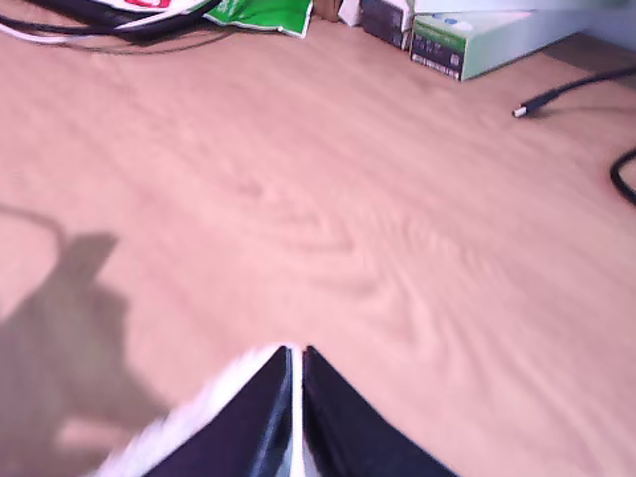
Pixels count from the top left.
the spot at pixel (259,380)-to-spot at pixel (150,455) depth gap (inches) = 3.3
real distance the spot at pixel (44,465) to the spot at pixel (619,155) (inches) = 12.5
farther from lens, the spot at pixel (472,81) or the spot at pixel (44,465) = spot at pixel (472,81)
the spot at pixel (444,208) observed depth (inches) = 11.9
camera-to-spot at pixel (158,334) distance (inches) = 9.3
